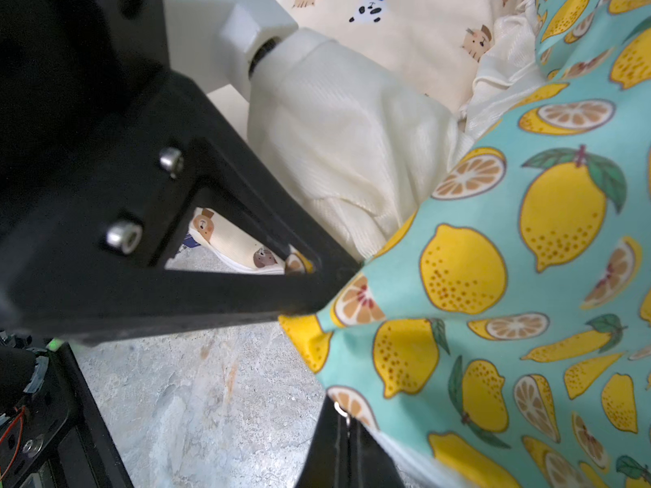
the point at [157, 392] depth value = 258 millimetres
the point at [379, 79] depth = 104 millimetres
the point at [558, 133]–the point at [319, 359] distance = 79 millimetres
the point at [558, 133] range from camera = 62 millimetres
